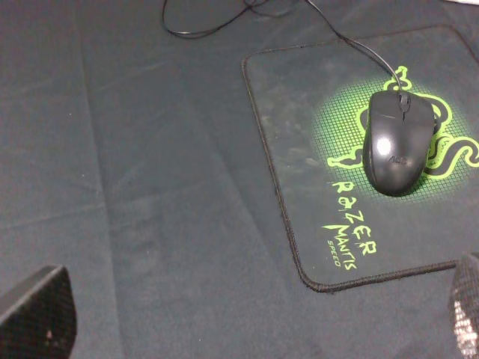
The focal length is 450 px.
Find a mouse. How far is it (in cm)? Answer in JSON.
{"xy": [400, 129], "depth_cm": 39.2}
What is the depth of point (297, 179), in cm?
40.8
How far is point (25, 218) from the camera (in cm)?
39.3
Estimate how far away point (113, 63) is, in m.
0.495
